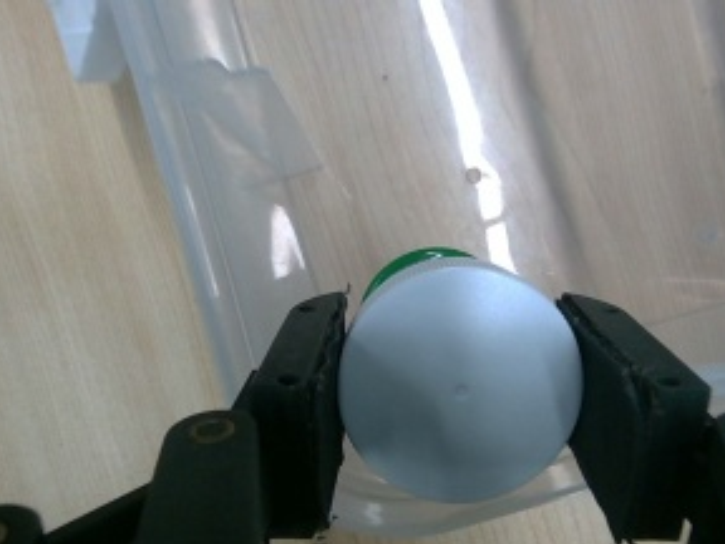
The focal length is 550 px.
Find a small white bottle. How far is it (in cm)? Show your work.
Pixel: (456, 379)
Edge pixels: (341, 380), (582, 380)
Apparent size = 582 - 341 = 241 px
Real size ≈ 3.9 cm
Depth = focal length * real size / apparent size = 550 * 3.9 / 241 = 8.9 cm
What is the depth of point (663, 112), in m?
0.20
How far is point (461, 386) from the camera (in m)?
0.09
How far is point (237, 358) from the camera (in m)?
0.21
